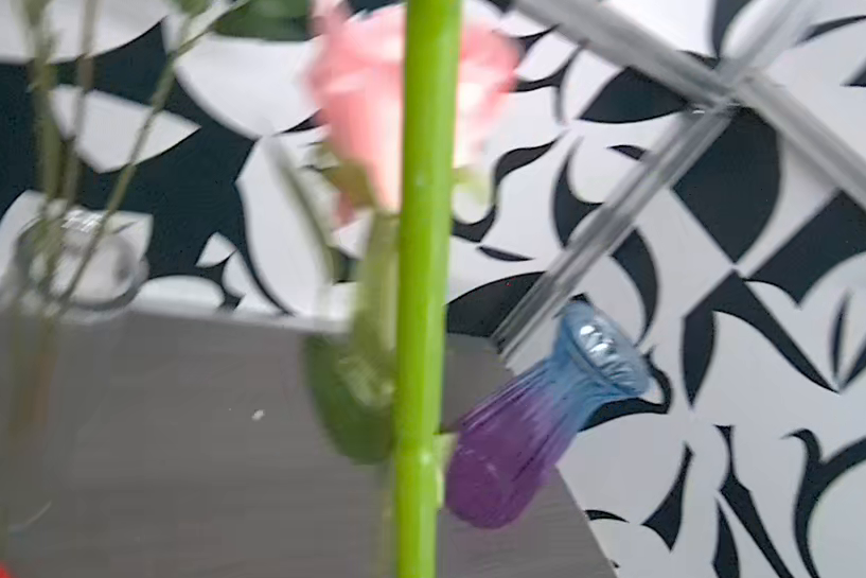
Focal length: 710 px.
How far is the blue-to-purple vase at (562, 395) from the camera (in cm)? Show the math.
True span: about 23.6 cm
Edges: (454, 513), (621, 332)
Apparent span = sqrt((621 - 454)^2 + (513 - 332)^2) = 246 px
Depth = focal length * true span / apparent span = 710 * 23.6 / 246 = 68.1 cm
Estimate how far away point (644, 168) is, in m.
0.897
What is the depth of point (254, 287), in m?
0.768
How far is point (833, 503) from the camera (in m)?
0.703
